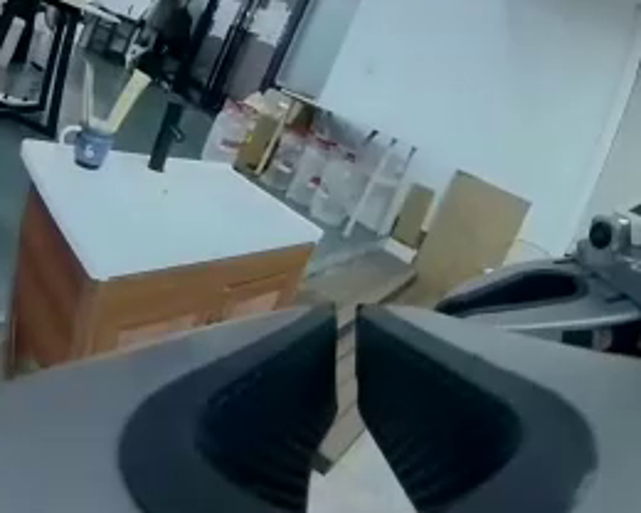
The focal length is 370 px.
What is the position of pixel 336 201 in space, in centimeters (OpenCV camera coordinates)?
(11.0, -38.6, 264.0)

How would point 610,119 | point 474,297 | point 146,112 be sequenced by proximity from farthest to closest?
point 146,112 > point 610,119 > point 474,297

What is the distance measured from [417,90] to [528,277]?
9.731ft

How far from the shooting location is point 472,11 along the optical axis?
2398mm

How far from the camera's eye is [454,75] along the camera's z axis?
8.526ft

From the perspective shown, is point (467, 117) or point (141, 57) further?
point (141, 57)

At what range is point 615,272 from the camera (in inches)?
7.44

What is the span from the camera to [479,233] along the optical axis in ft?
8.782

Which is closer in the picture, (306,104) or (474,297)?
(474,297)

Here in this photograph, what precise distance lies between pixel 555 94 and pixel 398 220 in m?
1.586

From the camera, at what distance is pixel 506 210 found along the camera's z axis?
2561 mm

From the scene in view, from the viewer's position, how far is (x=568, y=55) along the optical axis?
6.969ft

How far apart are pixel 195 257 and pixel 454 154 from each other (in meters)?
2.550

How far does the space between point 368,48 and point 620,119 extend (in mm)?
2185

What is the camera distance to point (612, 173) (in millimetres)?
2223

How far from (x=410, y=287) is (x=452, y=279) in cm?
35.0

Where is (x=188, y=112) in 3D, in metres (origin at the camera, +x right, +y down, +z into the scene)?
(-1.566, -1.585, 3.982)

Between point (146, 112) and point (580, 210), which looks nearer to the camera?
point (580, 210)

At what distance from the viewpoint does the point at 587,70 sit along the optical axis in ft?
6.827

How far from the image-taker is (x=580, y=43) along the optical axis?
80.74 inches

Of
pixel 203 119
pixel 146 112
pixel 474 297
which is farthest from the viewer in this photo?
pixel 203 119

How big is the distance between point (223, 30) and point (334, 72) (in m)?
2.237

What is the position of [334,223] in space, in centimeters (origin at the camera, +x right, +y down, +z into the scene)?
(9.5, -23.4, 270.1)
